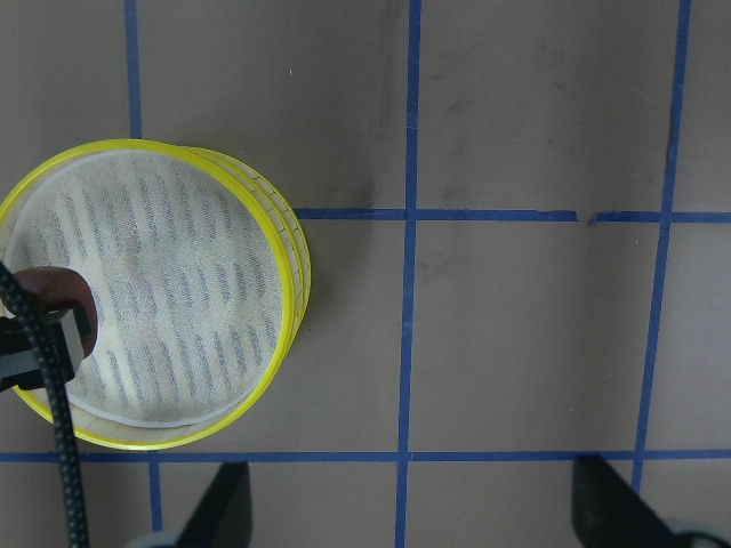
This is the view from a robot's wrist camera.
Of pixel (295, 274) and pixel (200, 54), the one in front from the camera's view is pixel (295, 274).
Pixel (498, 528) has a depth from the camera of 21.1in.
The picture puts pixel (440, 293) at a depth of 19.5in.
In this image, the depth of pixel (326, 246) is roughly 19.0in.
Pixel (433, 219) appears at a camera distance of 19.0in.
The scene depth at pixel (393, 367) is 19.9in.
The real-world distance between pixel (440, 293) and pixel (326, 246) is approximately 4.5in.
